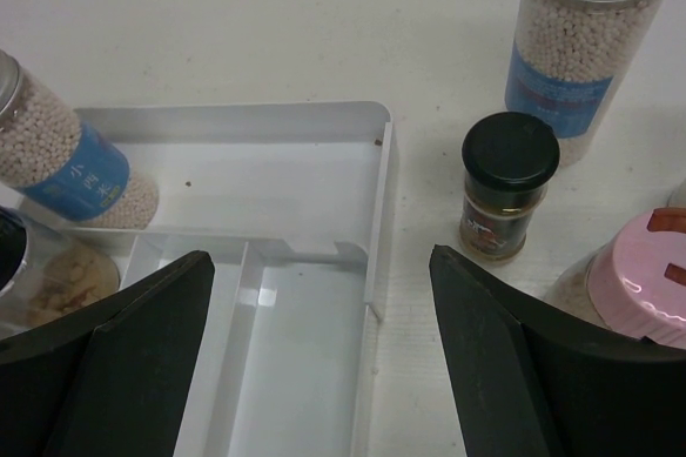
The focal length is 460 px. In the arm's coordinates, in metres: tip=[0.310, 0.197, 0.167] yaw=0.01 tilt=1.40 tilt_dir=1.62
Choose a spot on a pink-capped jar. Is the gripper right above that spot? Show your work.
Pink-capped jar: pixel (663, 277)
Going straight down, the gripper lands at: (385, 352)
Offset right in the image ≈ 0.114 m
Offset up in the image ≈ -0.002 m
Image right, in the arm's axes = (cos(yaw), sin(yaw)) = (cos(0.01), sin(0.01)) = (1.000, 0.010)
Image up, in the arm's axes = (-sin(yaw), cos(yaw)) = (-0.010, 1.000)
Move = offset right × image right + offset up × image up = 0.114 × (1.000, 0.010) + (-0.002) × (-0.010, 1.000) = (0.114, -0.001) m
Goal = tip + move = (0.310, 0.197) + (0.114, -0.001) = (0.424, 0.196) m
Length of the move = √(0.114² + (-0.001)²) = 0.114 m
Lined up (within 0.02 m)? 0.114 ≥ 0.02, so no
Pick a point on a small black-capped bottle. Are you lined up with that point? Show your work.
Small black-capped bottle: pixel (508, 189)
Going straight down, the gripper lands at: (385, 352)
Offset right in the image ≈ 0.069 m
Offset up in the image ≈ 0.042 m
Image right, in the arm's axes = (cos(yaw), sin(yaw)) = (cos(0.01), sin(0.01)) = (1.000, 0.010)
Image up, in the arm's axes = (-sin(yaw), cos(yaw)) = (-0.010, 1.000)
Move = offset right × image right + offset up × image up = 0.069 × (1.000, 0.010) + 0.042 × (-0.010, 1.000) = (0.069, 0.043) m
Goal = tip + move = (0.310, 0.197) + (0.069, 0.043) = (0.379, 0.240) m
Length of the move = √(0.069² + 0.043²) = 0.081 m
Lined up (within 0.02 m)? 0.081 ≥ 0.02, so no
